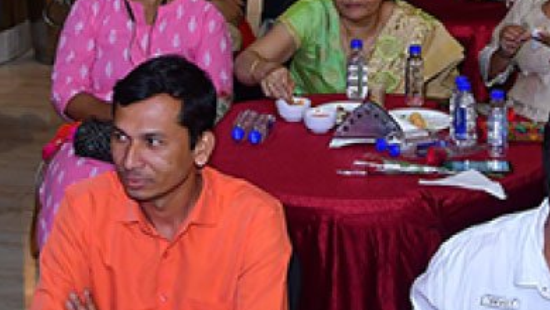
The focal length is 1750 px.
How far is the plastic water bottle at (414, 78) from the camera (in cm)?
471.9
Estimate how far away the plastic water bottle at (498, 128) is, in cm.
421.1
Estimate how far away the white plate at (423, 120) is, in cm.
445.7
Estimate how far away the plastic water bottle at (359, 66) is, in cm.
469.9
